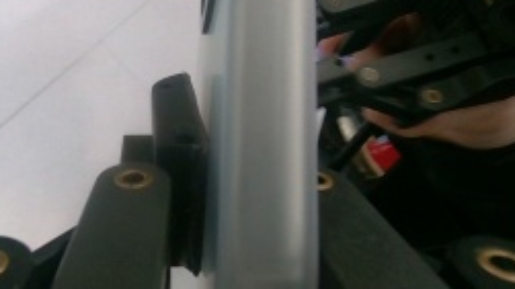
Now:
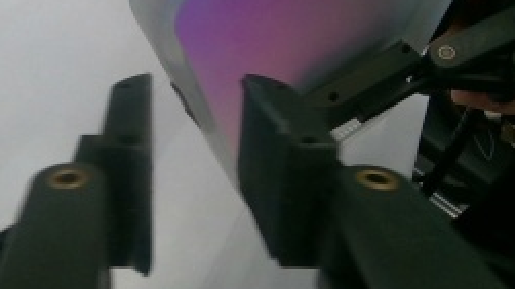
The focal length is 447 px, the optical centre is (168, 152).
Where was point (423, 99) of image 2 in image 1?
[319, 111]
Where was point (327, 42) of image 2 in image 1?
moved
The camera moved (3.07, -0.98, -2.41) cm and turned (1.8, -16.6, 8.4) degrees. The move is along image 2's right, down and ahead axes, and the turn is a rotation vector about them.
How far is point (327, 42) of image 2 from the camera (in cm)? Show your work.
Match in image 1: it moved, so can't triangulate
Depth ≈ 14.2 cm
